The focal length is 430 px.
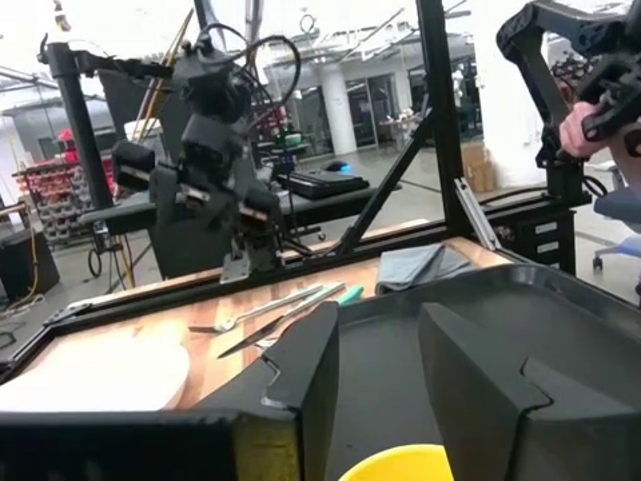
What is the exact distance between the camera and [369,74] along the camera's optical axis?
457.4 cm

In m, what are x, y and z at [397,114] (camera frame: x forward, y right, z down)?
(4.679, 0.838, -1.370)

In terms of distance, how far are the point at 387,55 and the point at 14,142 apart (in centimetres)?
392.8

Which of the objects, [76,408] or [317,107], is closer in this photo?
[76,408]

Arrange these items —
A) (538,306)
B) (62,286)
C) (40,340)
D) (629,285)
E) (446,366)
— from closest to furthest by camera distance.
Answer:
1. (446,366)
2. (538,306)
3. (40,340)
4. (629,285)
5. (62,286)

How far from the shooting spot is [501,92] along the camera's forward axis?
13.499 ft

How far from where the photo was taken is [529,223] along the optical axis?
2.696 ft

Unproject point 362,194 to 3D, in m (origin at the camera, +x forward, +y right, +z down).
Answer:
(1.094, 0.108, -0.116)

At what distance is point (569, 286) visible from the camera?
492mm

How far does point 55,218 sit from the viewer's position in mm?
4605

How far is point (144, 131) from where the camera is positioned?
1373 millimetres

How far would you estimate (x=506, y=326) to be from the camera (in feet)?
1.513

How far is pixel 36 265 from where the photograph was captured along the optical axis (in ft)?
12.517

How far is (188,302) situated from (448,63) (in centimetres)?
60.6

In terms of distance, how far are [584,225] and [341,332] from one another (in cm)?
310.1

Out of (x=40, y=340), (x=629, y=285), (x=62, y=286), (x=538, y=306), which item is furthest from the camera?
(x=62, y=286)

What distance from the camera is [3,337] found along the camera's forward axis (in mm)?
3247

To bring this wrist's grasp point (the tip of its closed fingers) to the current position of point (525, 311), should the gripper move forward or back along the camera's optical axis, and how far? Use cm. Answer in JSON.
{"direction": "forward", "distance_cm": 37.5}

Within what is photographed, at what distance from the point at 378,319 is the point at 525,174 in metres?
4.096

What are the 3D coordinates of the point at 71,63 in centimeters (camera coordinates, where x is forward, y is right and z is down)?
(104.6, -58.7, -41.8)

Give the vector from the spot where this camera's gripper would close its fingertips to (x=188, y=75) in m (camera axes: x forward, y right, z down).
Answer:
(0.375, -0.160, -0.202)

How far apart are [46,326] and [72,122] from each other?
0.563m

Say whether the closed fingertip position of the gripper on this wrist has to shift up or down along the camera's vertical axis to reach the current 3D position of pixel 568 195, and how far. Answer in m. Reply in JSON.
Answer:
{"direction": "up", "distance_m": 0.109}

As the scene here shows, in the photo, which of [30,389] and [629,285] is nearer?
[30,389]

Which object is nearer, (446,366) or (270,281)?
(446,366)

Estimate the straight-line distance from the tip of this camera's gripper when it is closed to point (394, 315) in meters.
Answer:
0.439

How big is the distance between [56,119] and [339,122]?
2.924m
